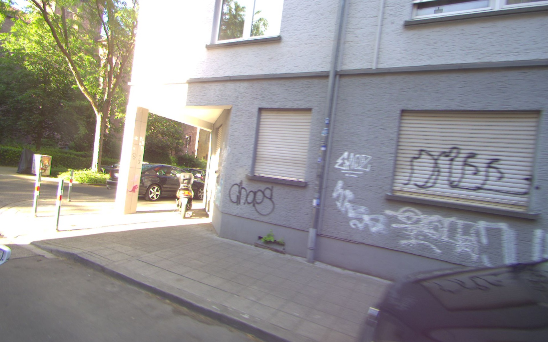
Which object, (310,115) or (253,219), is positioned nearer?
(310,115)

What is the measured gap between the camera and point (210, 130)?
1037 centimetres

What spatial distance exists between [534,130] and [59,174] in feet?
64.5

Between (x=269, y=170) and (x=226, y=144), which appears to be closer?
(x=269, y=170)

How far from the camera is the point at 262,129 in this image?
5.83 metres

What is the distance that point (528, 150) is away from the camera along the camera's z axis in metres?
3.95

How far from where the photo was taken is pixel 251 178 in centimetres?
571

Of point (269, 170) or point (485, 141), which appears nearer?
point (485, 141)

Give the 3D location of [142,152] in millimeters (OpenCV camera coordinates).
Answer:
(-3663, -696, 7787)

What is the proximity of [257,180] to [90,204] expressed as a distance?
20.5 ft

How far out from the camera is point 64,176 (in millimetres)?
15470

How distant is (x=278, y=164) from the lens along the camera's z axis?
565 centimetres

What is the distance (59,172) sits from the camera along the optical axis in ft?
52.8

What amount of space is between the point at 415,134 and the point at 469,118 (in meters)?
0.77

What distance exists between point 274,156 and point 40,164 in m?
15.5

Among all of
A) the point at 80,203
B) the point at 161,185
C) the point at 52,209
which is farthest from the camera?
the point at 161,185

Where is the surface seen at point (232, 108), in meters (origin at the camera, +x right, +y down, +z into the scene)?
(-0.93, -1.47, 6.13)

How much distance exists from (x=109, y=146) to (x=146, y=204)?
61.7 ft

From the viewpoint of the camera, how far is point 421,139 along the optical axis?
455 cm

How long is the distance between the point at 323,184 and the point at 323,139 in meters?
0.78

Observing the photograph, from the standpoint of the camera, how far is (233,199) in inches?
234

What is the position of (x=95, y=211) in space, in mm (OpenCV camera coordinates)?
(-4884, 856, 7666)

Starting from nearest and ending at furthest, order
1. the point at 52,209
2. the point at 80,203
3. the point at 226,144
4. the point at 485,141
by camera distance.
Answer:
1. the point at 485,141
2. the point at 226,144
3. the point at 52,209
4. the point at 80,203
